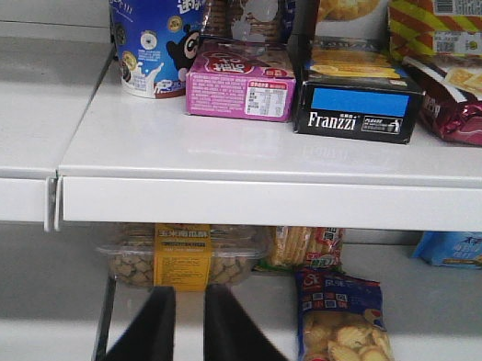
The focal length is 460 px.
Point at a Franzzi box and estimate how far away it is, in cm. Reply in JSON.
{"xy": [353, 97], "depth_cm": 33.2}
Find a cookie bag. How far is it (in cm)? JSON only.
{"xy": [350, 335], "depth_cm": 54.6}
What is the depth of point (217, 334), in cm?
9.0
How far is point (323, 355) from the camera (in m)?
0.530
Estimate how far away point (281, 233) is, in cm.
67.1
